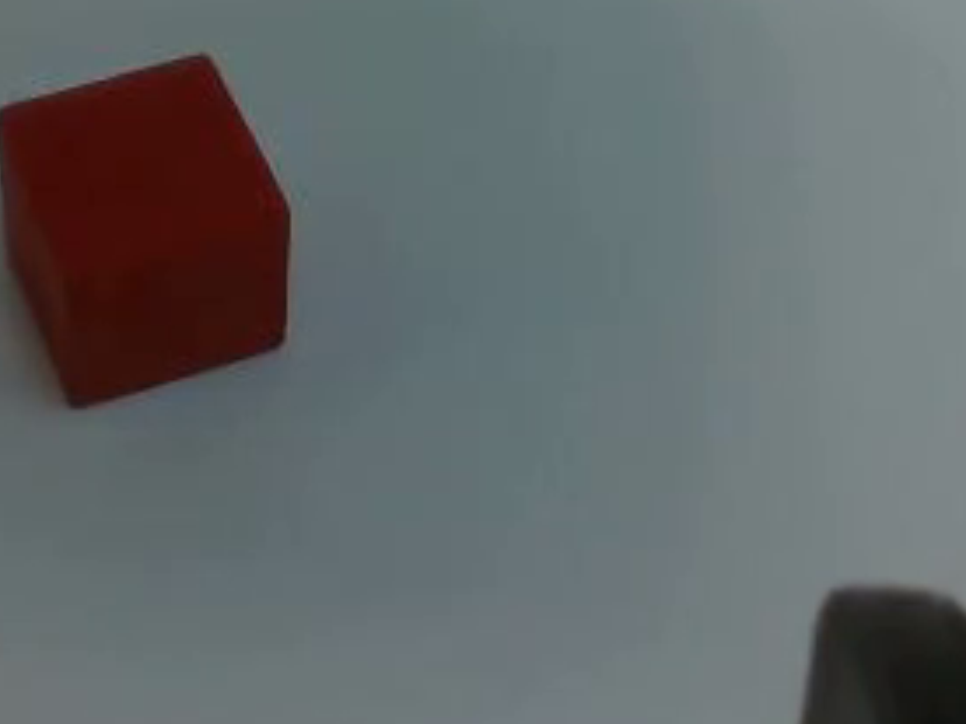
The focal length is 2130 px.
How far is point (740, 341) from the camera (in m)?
0.474
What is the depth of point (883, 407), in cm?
46.3
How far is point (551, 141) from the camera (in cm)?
51.5
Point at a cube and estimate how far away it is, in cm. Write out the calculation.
Pixel: (145, 225)
Edge pixels: (103, 80), (188, 376)
Size in pixels = sqrt((188 - 103)^2 + (376 - 80)^2) = 308 px
True size: about 6.7 cm
Distance from the camera = focal length * true size / size in pixels = 2130 * 6.7 / 308 = 46.3 cm
